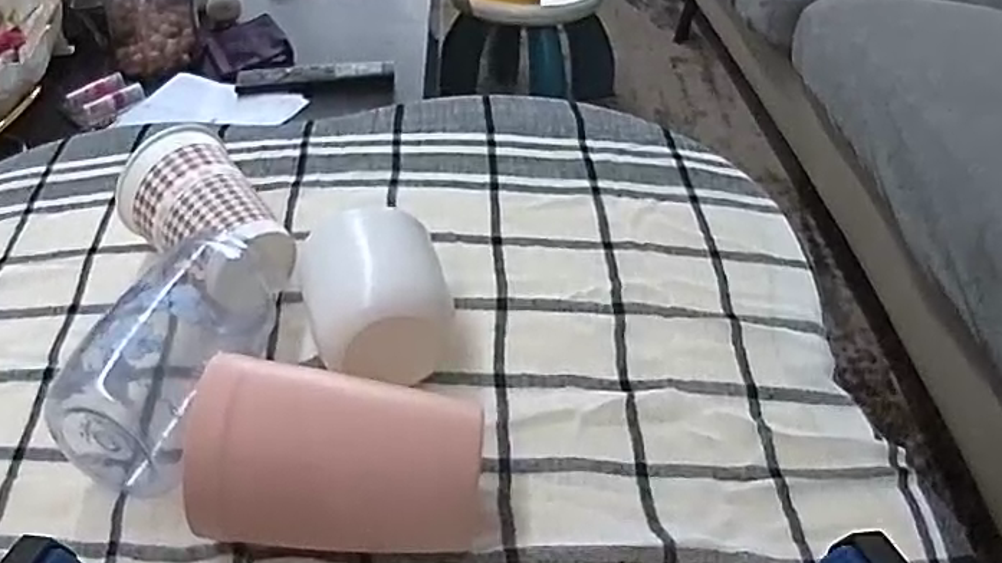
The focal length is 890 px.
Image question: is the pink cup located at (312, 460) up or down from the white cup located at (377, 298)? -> down
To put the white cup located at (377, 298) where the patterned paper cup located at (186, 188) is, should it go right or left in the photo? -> left
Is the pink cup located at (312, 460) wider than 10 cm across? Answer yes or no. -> no
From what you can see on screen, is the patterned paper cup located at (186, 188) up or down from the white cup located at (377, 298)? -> up
